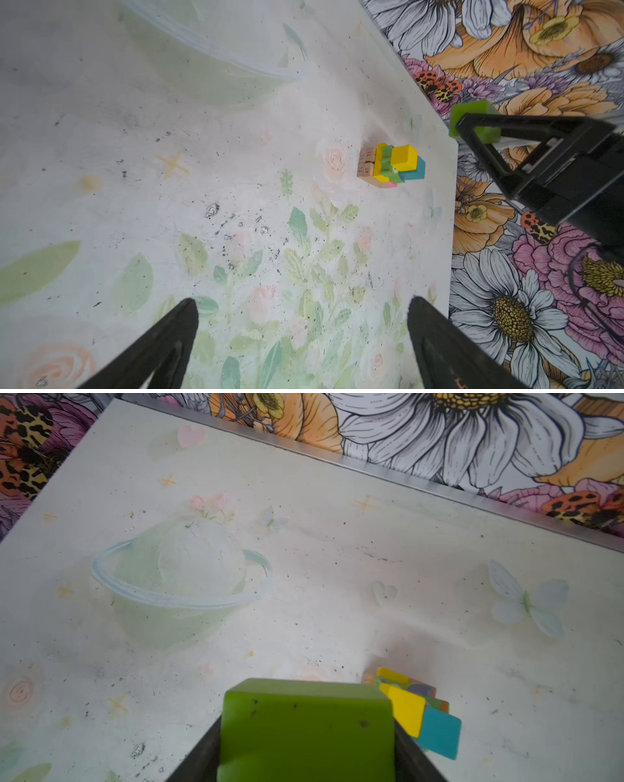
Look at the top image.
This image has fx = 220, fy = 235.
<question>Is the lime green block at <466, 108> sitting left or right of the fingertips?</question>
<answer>I'd say right.</answer>
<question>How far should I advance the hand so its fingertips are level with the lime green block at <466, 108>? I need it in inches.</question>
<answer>Still 6.2 in.</answer>
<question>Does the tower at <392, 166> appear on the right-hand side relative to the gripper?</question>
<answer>yes</answer>
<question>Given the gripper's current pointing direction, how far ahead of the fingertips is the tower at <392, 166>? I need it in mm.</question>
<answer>280 mm forward.</answer>
